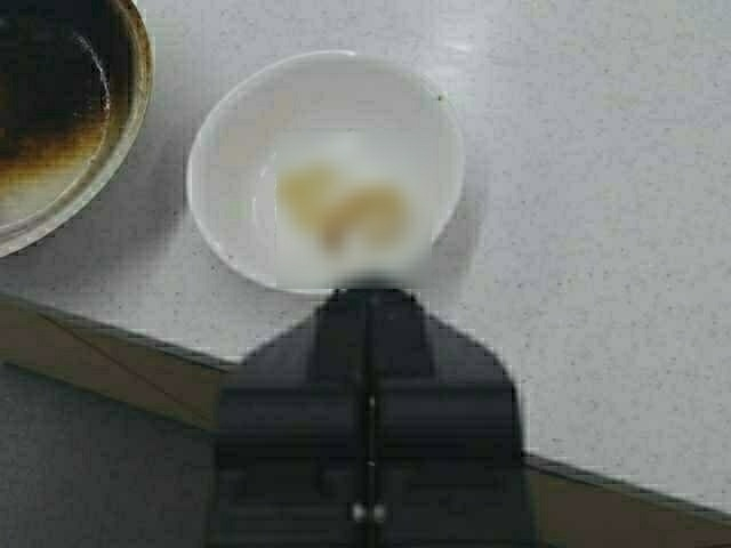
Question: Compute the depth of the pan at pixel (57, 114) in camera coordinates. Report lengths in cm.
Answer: Looks like 42.4 centimeters.

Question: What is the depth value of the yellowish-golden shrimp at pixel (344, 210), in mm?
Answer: Depth: 394 millimeters.

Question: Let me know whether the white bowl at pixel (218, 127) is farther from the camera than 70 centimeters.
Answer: nope

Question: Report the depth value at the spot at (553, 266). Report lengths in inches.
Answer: 15.0 inches or so.

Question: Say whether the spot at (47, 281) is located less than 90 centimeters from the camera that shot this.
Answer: yep

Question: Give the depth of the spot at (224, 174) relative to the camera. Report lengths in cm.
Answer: The depth is 39.2 centimeters.

